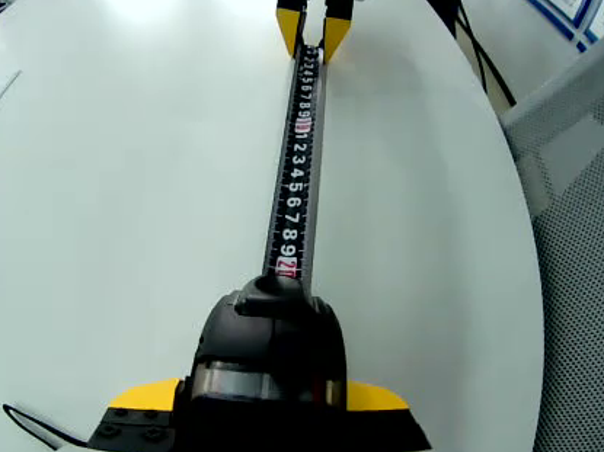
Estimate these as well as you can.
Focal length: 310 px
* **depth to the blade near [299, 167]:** 7.4 inches
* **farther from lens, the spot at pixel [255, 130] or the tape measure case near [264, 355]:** The spot at pixel [255, 130]
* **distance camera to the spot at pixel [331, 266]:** 6.5 inches
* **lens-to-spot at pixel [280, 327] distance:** 2.9 inches
